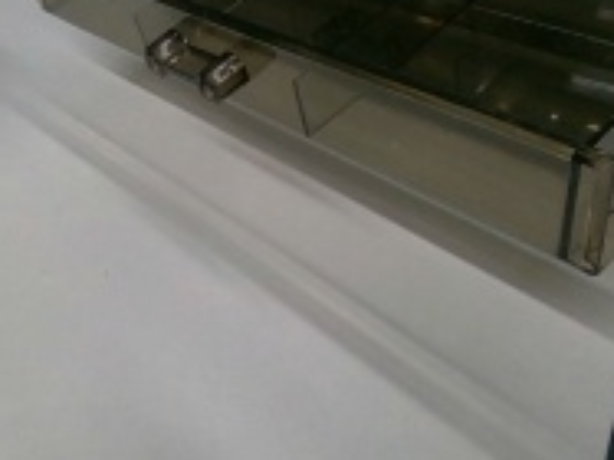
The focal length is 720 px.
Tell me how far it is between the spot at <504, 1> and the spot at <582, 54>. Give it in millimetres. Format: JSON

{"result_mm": 25}

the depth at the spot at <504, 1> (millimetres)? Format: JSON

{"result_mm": 208}

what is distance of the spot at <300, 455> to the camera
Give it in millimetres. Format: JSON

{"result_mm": 166}

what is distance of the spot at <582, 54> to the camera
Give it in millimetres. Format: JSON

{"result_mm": 200}

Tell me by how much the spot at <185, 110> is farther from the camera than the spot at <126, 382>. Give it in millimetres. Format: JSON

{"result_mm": 87}

